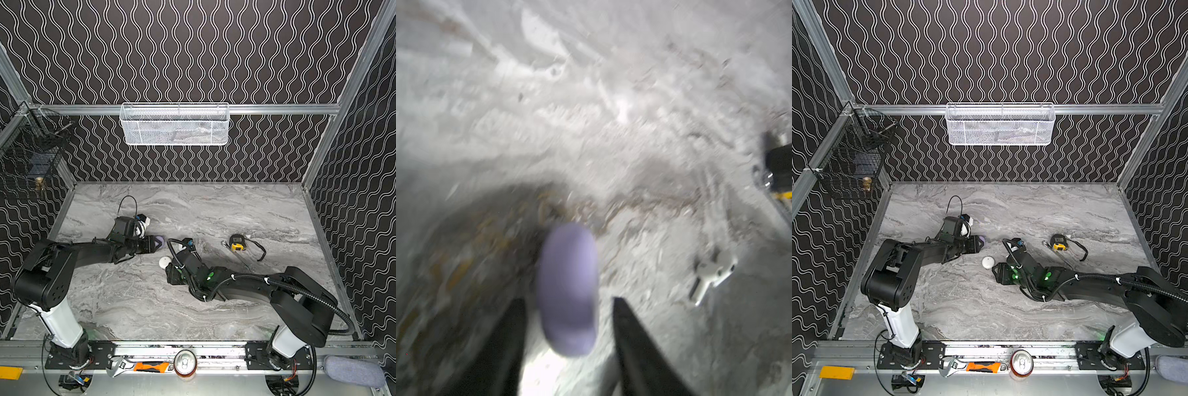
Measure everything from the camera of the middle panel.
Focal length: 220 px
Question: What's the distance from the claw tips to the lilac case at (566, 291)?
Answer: 1.8 cm

